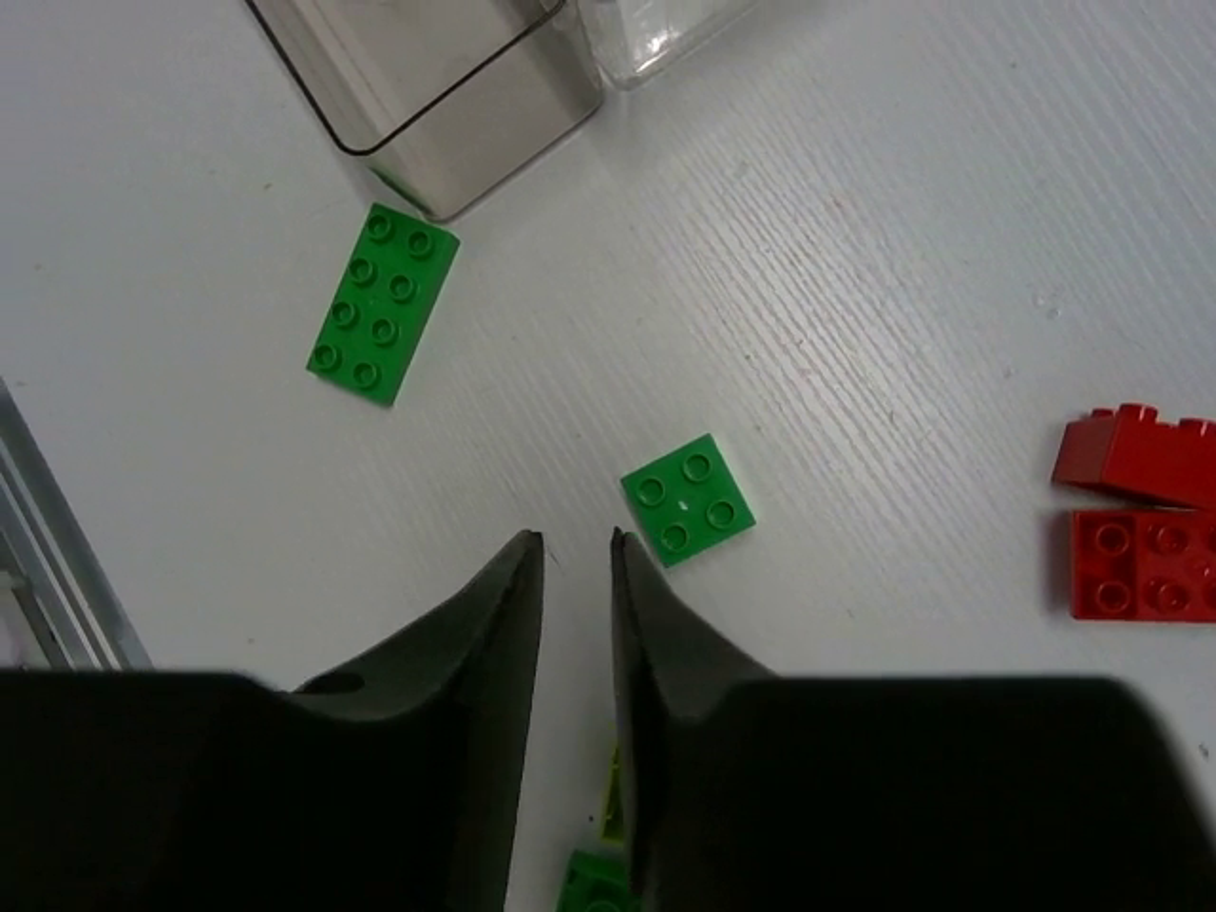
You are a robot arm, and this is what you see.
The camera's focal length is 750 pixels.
In a mirror-image copy of this photo, is the small green brick located at x=403, y=255 to the right or left of the red lego located at x=1142, y=561? right
Which direction, left or right, must x grow across the image so that the red lego located at x=1142, y=561 gets a smaller x than the small green brick located at x=403, y=255? left
